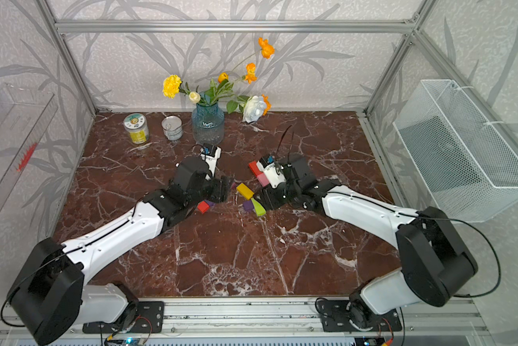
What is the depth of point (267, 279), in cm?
81.5
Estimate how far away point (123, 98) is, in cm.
122.6
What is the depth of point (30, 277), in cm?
42.7
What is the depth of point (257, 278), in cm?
81.6
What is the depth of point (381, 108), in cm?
120.3
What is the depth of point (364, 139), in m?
1.143
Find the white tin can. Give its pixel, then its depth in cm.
(171, 124), 110.7 cm
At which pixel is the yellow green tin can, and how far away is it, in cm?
(137, 124), 107.0 cm
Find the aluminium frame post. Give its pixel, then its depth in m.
(75, 72), 1.080 m
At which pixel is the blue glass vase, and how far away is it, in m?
(208, 121), 1.038 m
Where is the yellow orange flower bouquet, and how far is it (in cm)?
(253, 108), 85.1 cm
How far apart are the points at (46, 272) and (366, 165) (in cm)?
102.1
